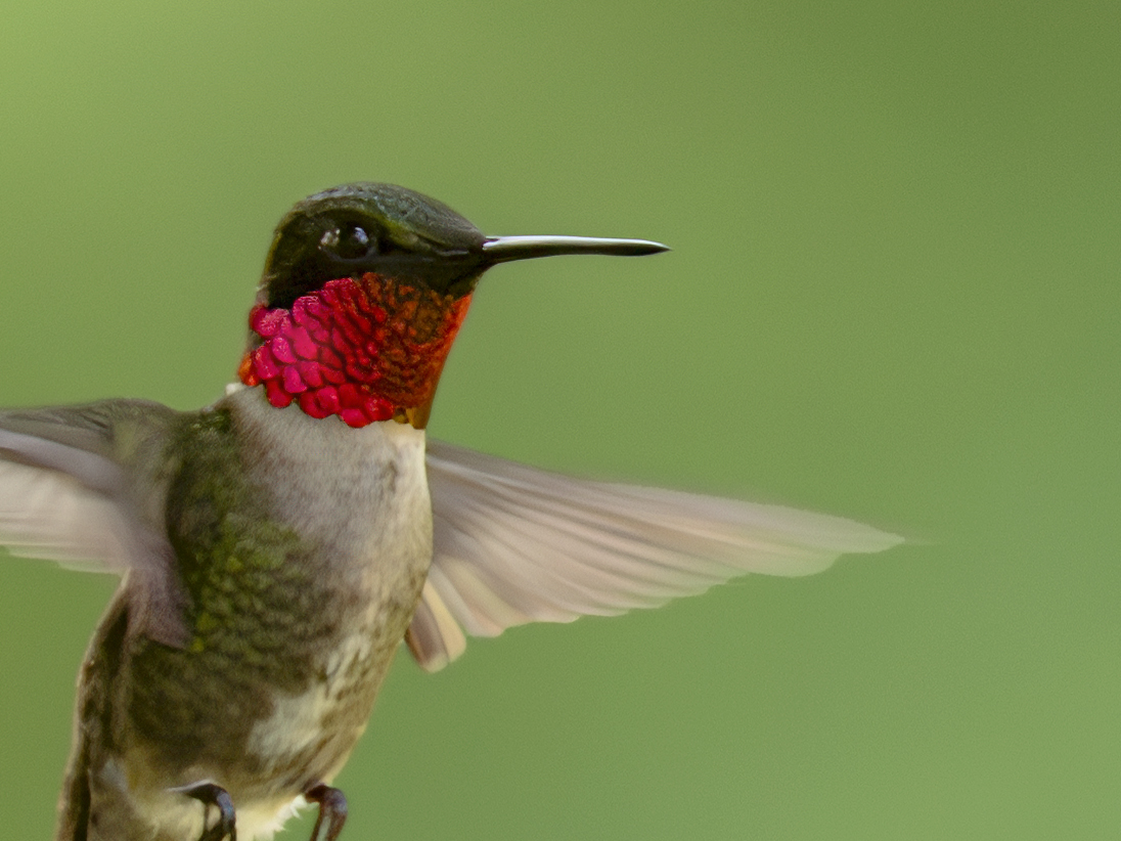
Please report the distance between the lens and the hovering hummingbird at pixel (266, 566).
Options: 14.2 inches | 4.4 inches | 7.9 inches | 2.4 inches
7.9 inches
